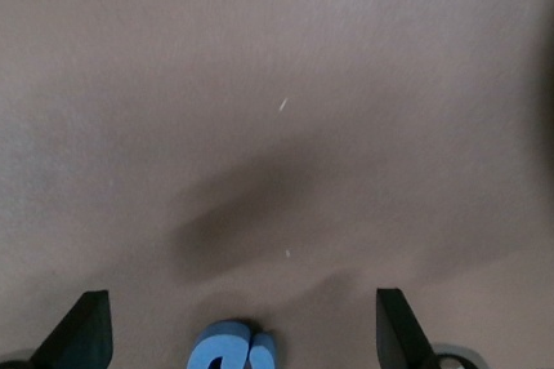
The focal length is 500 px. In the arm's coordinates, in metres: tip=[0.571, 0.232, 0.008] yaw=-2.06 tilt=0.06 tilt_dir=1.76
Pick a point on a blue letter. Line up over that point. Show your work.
Blue letter: pixel (231, 368)
Going straight down, the gripper lands at: (247, 280)
Offset right in the picture ≈ -0.005 m
Offset up in the picture ≈ -0.030 m
Picture right, in the arm's axes = (cos(yaw), sin(yaw)) = (cos(-2.06), sin(-2.06)) = (-0.470, -0.883)
Picture up, in the arm's axes = (-sin(yaw), cos(yaw)) = (0.883, -0.470)
Move = offset right × picture right + offset up × picture up = -0.005 × (-0.470, -0.883) + (-0.030) × (0.883, -0.470) = (-0.024, 0.019) m
Goal = tip + move = (0.571, 0.232) + (-0.024, 0.019) = (0.547, 0.251) m
Length of the move = √((-0.024)² + 0.019²) = 0.031 m
Lined up already (within 0.02 m)? 0.031 ≥ 0.02, so no
